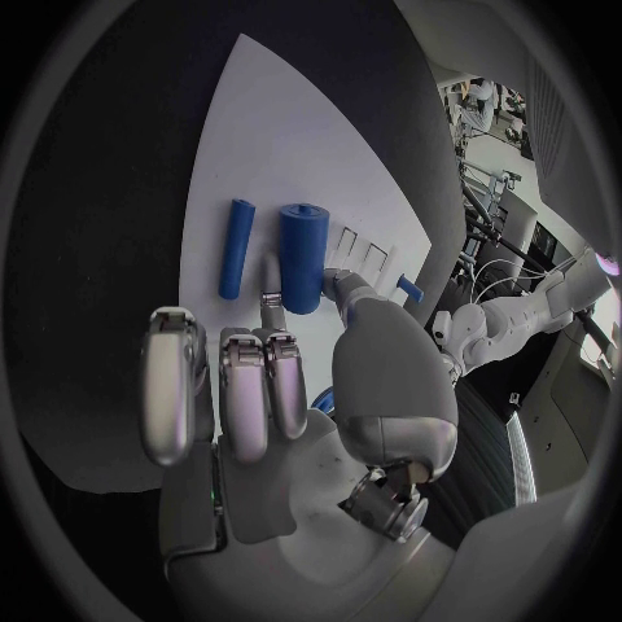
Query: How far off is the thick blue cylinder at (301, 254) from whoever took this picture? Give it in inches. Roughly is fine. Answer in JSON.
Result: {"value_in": 4}
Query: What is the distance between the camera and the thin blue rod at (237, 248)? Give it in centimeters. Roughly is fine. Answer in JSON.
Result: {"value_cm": 10}
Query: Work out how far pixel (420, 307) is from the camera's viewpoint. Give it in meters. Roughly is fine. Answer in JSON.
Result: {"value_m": 0.44}
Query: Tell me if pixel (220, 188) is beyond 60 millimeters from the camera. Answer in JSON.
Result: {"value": true}
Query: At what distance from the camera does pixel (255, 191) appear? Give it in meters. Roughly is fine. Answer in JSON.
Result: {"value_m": 0.10}
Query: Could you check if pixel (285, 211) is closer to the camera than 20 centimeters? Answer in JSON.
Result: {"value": true}
